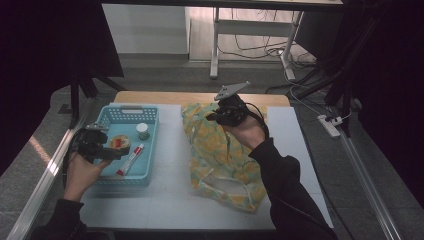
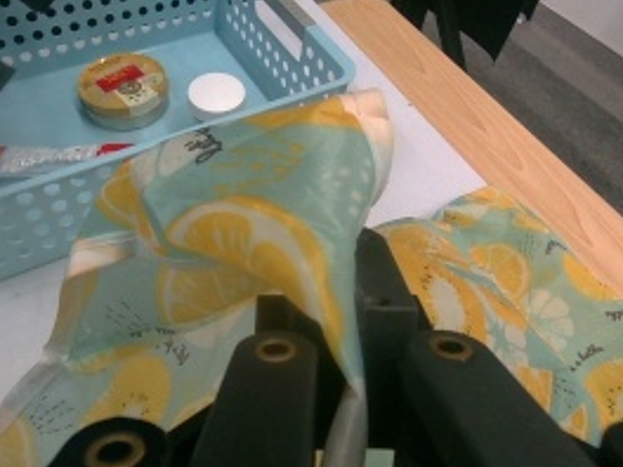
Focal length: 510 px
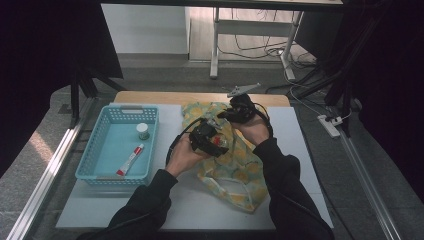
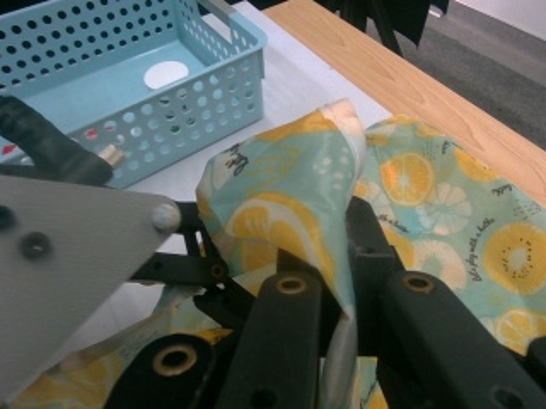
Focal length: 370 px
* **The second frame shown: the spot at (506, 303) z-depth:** 31.7 cm
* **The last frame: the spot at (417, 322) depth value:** 5.9 cm
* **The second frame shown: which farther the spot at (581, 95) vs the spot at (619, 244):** the spot at (581, 95)
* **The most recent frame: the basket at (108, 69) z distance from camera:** 44.9 cm
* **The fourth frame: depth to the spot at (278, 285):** 7.3 cm
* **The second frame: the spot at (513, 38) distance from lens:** 168.9 cm
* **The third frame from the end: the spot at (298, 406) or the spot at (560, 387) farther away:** the spot at (560, 387)
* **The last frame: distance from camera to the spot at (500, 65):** 138.2 cm
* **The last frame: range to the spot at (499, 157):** 34.6 cm
